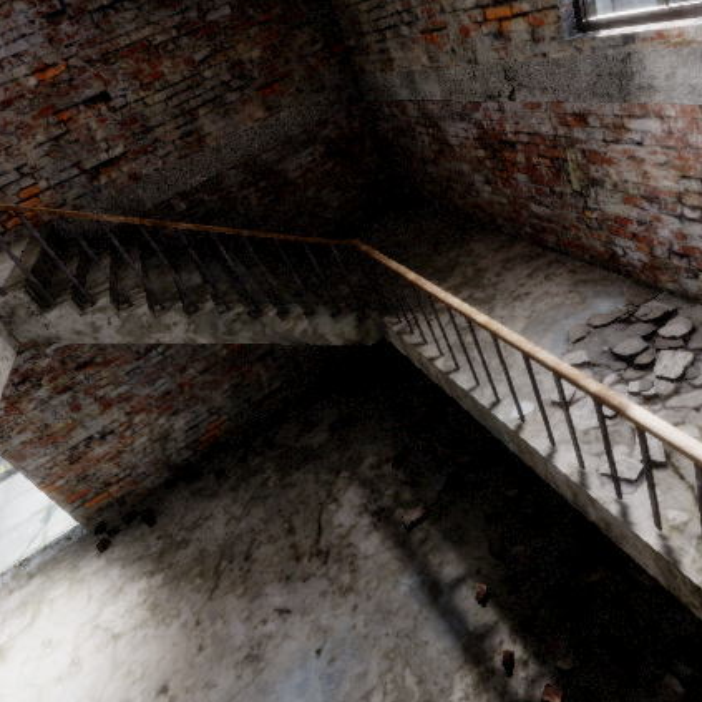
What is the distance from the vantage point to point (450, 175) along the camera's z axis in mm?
5609

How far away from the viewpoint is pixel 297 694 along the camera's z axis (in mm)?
4602

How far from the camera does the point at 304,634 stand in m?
4.98

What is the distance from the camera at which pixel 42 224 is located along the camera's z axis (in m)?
5.90

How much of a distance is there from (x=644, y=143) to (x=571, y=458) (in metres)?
2.00

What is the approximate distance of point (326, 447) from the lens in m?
6.78

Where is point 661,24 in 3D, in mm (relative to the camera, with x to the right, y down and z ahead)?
(1690, -1783, 2604)

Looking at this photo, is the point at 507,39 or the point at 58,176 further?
the point at 58,176

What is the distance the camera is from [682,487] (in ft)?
8.35

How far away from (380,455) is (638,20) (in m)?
4.84

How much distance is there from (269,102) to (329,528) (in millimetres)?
4817

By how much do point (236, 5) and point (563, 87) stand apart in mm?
3965

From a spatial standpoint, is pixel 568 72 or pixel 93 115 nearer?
pixel 568 72

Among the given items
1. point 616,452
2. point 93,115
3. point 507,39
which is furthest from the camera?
point 93,115

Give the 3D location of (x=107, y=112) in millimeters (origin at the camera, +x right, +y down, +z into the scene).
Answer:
(-2482, -2489, 5665)

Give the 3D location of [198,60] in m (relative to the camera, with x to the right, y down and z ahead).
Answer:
(-1.61, -3.13, 5.73)

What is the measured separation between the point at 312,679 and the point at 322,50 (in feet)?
21.0

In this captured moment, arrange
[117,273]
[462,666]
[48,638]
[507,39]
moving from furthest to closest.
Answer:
[48,638] > [117,273] > [462,666] > [507,39]

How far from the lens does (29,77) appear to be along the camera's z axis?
5.34 meters

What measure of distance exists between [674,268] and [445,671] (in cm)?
346

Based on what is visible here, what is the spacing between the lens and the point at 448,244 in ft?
18.5

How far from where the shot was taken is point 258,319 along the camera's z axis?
4594 millimetres
